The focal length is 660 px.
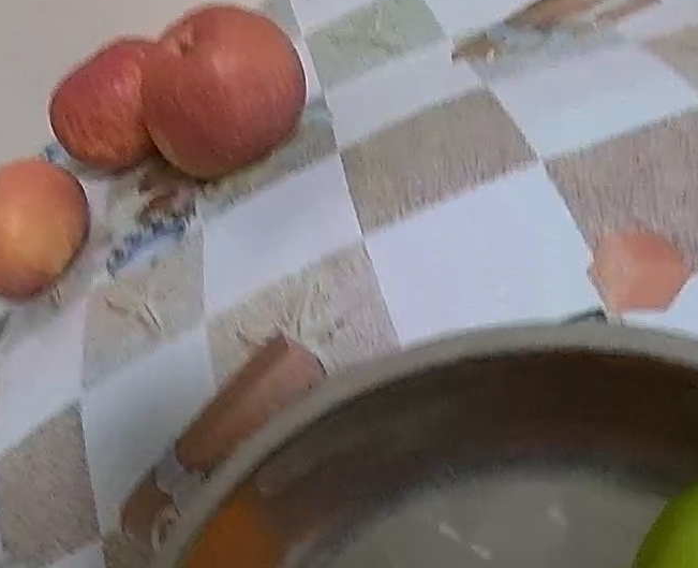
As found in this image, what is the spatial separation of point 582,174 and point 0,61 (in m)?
0.37

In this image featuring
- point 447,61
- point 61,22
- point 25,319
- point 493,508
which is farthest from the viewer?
point 61,22

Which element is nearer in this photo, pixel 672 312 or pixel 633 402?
pixel 633 402

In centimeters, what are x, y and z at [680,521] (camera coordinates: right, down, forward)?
(6.9, 4.7, 11.7)

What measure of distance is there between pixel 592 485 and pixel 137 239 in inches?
9.14

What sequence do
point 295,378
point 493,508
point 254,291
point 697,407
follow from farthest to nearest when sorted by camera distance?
point 254,291
point 295,378
point 493,508
point 697,407

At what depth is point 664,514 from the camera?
0.402 ft

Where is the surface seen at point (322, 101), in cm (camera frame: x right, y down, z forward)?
(-1.5, -8.8, 30.9)

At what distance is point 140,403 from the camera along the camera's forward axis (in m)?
0.24

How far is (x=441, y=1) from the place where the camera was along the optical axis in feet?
1.05

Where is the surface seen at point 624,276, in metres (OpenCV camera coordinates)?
(0.080, -0.005, 0.184)

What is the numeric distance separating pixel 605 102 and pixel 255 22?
0.480 feet

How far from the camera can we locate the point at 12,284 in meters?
0.30

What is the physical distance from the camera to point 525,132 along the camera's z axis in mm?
227

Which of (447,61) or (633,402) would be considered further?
(447,61)

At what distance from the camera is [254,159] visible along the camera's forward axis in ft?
0.95

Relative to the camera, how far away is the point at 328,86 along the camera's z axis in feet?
1.04

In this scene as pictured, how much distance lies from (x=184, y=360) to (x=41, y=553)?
9.8 cm

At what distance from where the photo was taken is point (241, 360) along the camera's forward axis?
0.731 ft

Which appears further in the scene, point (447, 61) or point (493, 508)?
point (447, 61)

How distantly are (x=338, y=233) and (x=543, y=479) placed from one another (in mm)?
116

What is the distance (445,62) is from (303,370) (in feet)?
0.53

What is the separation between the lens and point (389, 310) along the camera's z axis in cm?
20.8
